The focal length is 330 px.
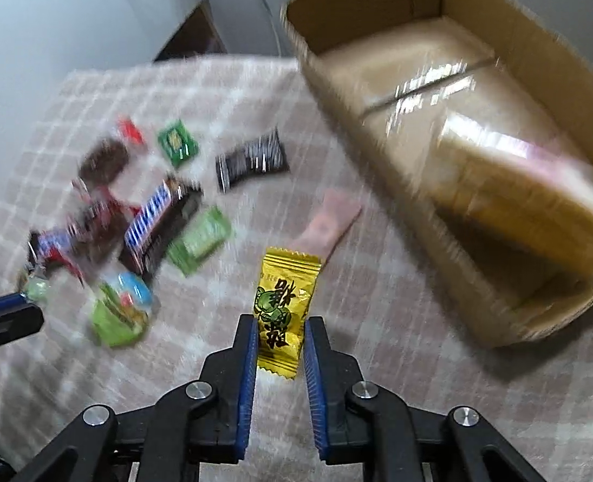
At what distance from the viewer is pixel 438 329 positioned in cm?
16.6

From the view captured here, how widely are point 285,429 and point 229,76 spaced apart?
0.270 m

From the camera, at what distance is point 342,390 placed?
0.274 feet

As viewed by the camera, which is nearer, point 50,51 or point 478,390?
point 478,390

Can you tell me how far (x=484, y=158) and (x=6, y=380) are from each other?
394 millimetres

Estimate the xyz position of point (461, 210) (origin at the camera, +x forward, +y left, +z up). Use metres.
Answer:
(0.127, -0.069, 0.013)

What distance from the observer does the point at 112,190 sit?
0.811 feet

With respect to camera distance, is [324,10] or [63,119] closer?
[324,10]

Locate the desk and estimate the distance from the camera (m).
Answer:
(519, 414), 0.137 m

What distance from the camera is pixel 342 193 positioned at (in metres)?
0.203

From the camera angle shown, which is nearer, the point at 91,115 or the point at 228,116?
the point at 228,116

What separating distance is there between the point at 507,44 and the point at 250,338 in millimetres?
275

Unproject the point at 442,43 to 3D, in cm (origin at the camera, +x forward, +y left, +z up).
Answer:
(22.5, -12.4, 16.4)

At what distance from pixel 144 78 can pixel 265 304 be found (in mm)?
290

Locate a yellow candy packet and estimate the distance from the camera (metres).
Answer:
(283,311), 0.118 metres

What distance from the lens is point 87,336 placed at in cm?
20.2

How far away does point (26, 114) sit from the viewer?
314 mm

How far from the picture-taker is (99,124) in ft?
0.920

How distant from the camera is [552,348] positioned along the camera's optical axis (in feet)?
0.477
